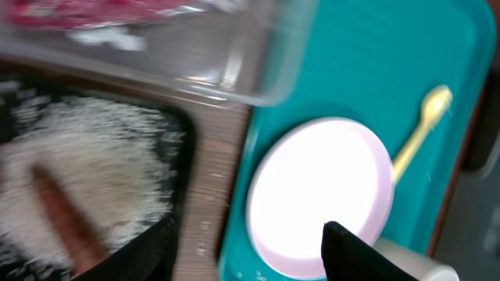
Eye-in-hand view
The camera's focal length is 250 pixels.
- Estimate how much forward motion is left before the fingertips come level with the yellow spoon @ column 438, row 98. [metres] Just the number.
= 0.243
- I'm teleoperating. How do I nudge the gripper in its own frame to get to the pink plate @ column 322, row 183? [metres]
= 0.084 to the right / 0.102 down / 0.174 forward
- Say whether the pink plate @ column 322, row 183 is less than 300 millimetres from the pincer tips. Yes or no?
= yes
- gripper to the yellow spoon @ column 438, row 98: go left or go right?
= right
